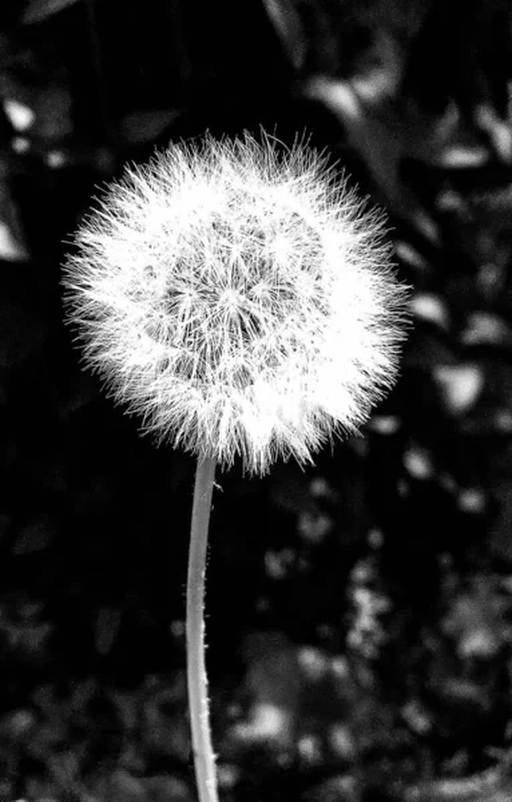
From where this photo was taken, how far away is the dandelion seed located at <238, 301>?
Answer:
165 mm
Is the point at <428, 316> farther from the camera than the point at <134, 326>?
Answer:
yes
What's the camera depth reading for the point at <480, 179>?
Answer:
243 mm
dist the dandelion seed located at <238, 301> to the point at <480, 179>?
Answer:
94 mm
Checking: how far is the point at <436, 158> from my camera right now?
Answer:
226 mm
